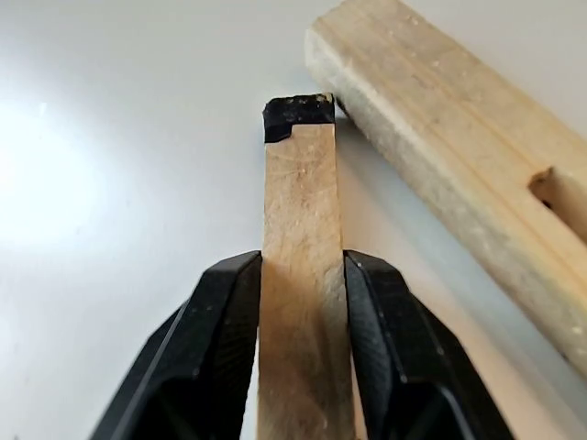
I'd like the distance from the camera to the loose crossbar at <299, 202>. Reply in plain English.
The z-distance from the camera to the loose crossbar at <299, 202> is 10.1 cm.
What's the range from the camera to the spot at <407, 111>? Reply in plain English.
From the look of it, the spot at <407, 111> is 10.0 cm from the camera.
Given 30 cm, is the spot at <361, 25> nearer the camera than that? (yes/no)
Yes.
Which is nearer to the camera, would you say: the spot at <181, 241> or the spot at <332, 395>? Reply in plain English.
In the depth comparison of the spot at <181, 241> and the spot at <332, 395>, the closer one is the spot at <332, 395>.
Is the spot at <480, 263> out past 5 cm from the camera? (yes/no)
Yes.
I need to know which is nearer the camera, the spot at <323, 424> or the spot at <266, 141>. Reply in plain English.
In the comparison between the spot at <323, 424> and the spot at <266, 141>, the closer to the camera is the spot at <323, 424>.
